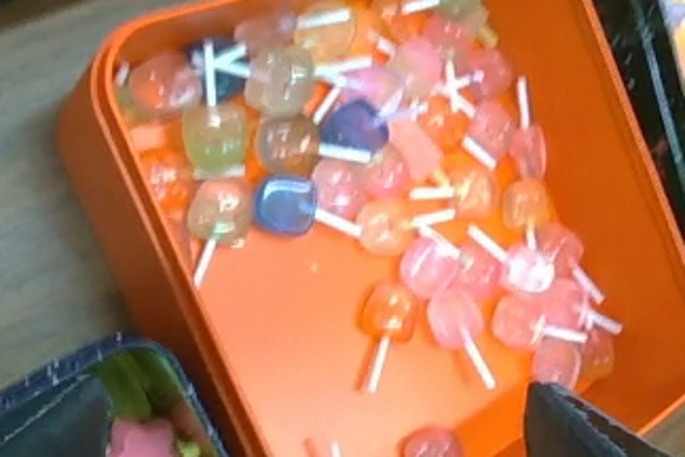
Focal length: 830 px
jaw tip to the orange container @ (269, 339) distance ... 137 millimeters
